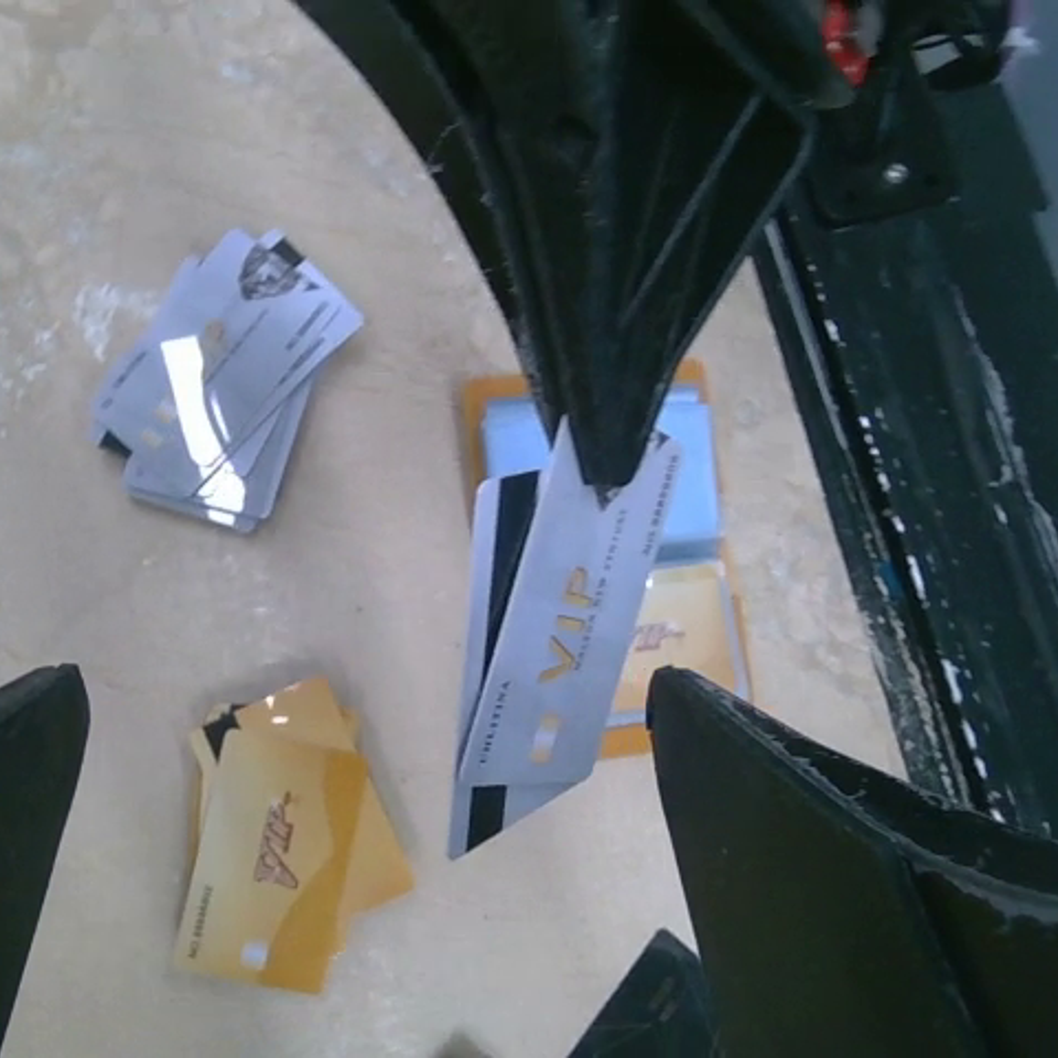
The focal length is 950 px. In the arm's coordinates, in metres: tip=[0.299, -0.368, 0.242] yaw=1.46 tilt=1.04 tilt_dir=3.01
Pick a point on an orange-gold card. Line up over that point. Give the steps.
Orange-gold card: pixel (258, 926)
Spot straight below the gripper: (361, 714)
Gap right in the image ≈ -0.036 m
Gap up in the image ≈ -0.074 m
Image right, in the arm's axes = (cos(yaw), sin(yaw)) = (cos(1.46), sin(1.46)) = (0.111, 0.994)
Image up, in the arm's axes = (-sin(yaw), cos(yaw)) = (-0.994, 0.111)
Move = gap right × image right + gap up × image up = -0.036 × (0.111, 0.994) + (-0.074) × (-0.994, 0.111) = (0.070, -0.044) m
Goal = tip + move = (0.299, -0.368) + (0.070, -0.044) = (0.369, -0.412) m
Distance to move = √(0.070² + (-0.044)²) = 0.083 m
Lined up already (within 0.02 m)? 0.083 ≥ 0.02, so no
